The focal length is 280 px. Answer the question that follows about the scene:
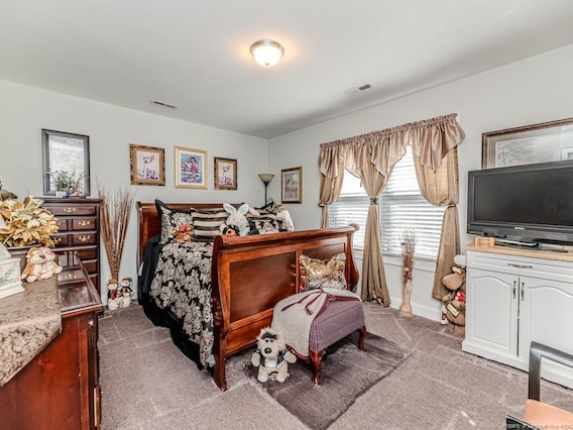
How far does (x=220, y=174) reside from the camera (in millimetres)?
4597

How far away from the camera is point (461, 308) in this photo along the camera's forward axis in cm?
270

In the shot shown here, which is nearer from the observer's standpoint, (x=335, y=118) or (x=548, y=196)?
(x=548, y=196)

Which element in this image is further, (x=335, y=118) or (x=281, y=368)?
(x=335, y=118)

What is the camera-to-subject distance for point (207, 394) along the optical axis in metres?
1.89

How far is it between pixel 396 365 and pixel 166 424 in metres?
1.67

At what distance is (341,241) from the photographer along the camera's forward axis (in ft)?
9.84

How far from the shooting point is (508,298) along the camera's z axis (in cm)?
222

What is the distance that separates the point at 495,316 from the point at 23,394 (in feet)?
9.60

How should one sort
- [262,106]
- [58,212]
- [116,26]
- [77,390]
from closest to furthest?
1. [77,390]
2. [116,26]
3. [58,212]
4. [262,106]

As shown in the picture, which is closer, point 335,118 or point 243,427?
point 243,427

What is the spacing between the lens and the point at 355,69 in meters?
2.62

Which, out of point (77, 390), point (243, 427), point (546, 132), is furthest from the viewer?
point (546, 132)

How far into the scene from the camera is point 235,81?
286 cm

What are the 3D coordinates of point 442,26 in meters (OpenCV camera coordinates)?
(1.12, -1.35, 2.01)

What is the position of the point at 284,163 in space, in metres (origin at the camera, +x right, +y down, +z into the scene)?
(-0.03, -0.90, 4.86)

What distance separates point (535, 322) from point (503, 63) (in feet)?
7.37

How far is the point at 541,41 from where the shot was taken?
222cm

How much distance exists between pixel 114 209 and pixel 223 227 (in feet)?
5.17

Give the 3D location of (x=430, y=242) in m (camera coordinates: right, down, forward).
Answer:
(1.63, 0.31, 3.16)

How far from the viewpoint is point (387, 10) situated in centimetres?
184

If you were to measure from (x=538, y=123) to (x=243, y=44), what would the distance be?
2.59 m

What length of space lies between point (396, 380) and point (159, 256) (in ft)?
8.26
